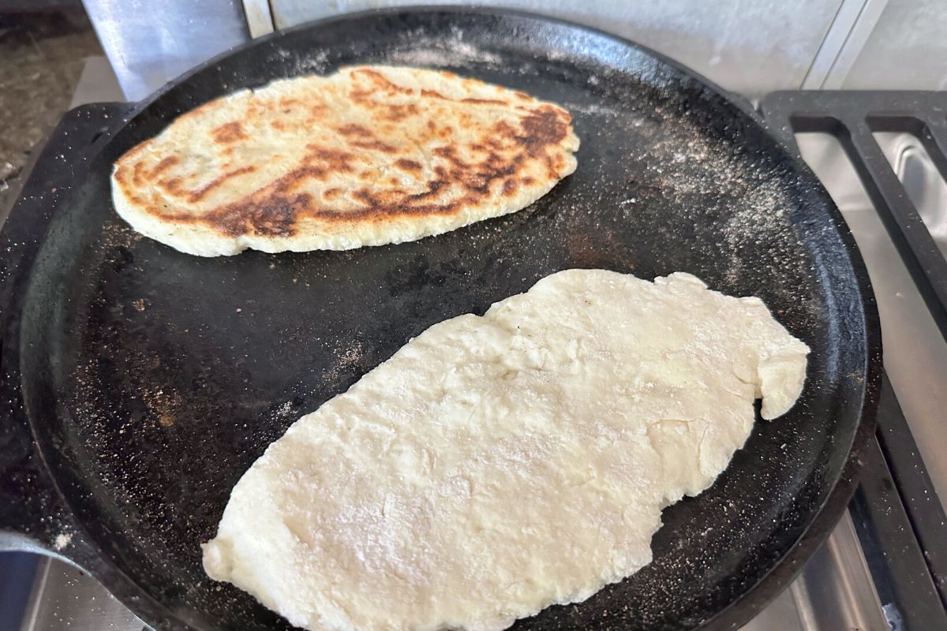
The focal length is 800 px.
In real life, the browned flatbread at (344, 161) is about 0.205 meters long.
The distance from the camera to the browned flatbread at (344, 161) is 0.353 meters.
